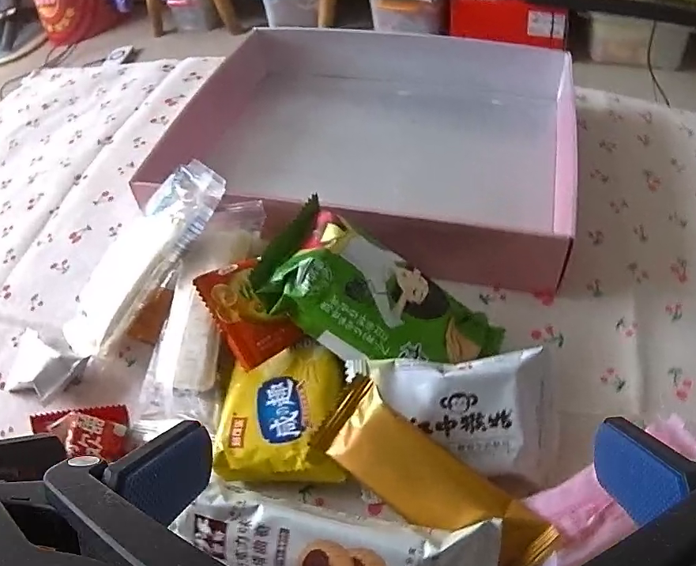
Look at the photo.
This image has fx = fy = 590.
Is the surface at column 243, row 382 further back in the scene than the surface at column 257, row 171? Answer yes or no.
=> no
Distance of the surface at column 151, row 23 from camera < 100 cm? Answer yes or no.
=> no
Range to the surface at column 416, row 507? [centimetres] A rough figure will do. Just the number.
=> 22
Tell me how far into the scene the surface at column 665, row 432 sits, measured from the camera. [centimetres] A rough figure will do. Just the number.
=> 23
Depth reading at the surface at column 452, row 12? [centimetres] A rough figure will do. Just the number.
=> 105
How far off is the surface at column 554, row 225 from whoever took this picture? [centimetres] A rough figure will do. Just the number.
=> 34
